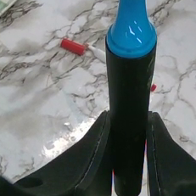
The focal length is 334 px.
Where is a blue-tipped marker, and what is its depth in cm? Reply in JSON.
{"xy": [128, 65], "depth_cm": 10.4}
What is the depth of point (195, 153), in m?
0.443
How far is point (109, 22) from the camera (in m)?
0.476
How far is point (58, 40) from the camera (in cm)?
43.4
